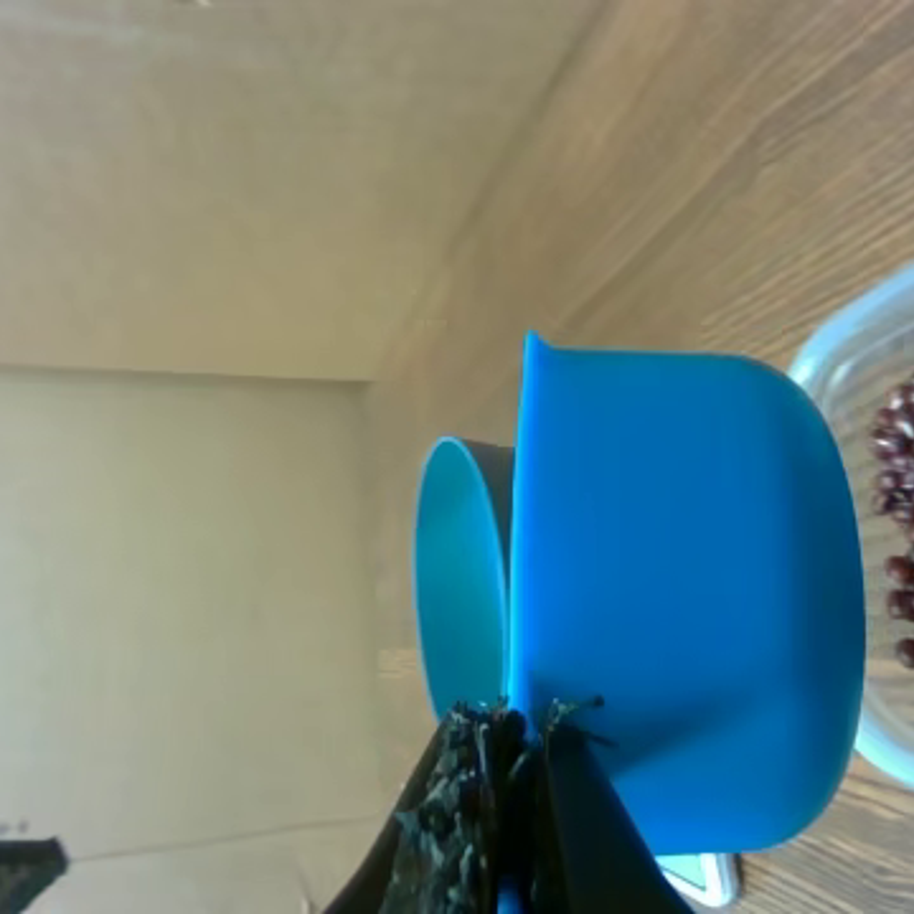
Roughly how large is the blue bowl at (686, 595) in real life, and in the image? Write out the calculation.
Physical size ≈ 6.7 cm
Edge pixels: (679, 852), (696, 357)
Size in pixels = √((696 − 679)² + (852 − 357)²) = 495 px
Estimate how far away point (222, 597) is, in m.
1.073
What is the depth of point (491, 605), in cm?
48.6
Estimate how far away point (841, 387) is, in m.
0.213
